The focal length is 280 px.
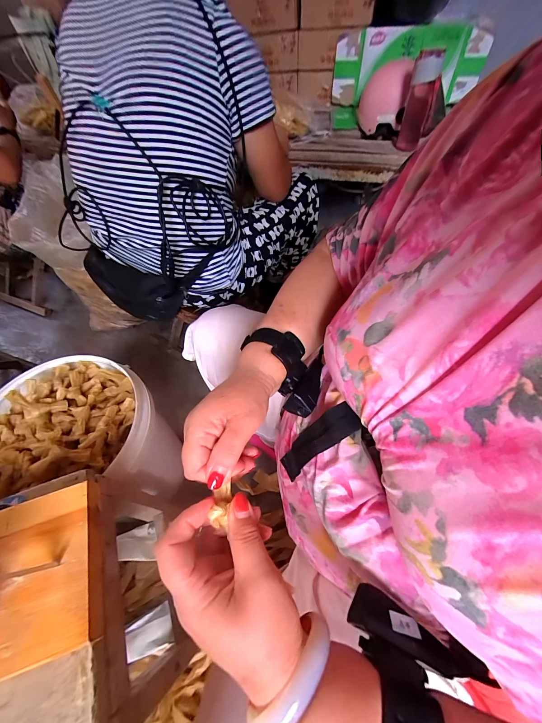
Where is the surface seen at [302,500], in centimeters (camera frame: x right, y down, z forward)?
(3.9, 17.1, 34.2)

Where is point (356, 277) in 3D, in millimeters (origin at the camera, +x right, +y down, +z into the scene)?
(94, -93, 308)

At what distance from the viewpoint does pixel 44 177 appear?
2.302ft

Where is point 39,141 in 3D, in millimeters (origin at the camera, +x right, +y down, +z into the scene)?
(-867, -825, 1043)

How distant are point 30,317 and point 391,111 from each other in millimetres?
1546

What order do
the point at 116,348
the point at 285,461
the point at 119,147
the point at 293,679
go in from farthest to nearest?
the point at 116,348 > the point at 119,147 > the point at 285,461 > the point at 293,679

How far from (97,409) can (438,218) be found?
559mm

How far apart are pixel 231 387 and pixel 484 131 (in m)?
0.252

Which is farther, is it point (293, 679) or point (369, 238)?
point (369, 238)

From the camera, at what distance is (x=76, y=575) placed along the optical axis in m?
0.266

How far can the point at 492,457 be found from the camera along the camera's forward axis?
0.150 m

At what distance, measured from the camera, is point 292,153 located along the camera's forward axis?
3.224 feet

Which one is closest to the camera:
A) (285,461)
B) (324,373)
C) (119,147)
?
(324,373)

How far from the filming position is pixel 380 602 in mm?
220

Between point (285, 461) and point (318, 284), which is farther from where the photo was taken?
point (285, 461)

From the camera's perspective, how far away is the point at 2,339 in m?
1.023

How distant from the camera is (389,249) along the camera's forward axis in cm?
23.2

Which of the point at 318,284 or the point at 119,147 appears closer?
the point at 318,284

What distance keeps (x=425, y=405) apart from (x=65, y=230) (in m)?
0.874

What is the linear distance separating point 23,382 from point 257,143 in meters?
0.674

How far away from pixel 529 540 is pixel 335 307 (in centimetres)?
24.7

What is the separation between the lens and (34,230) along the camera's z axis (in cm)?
69.0

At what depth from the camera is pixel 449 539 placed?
0.503 feet
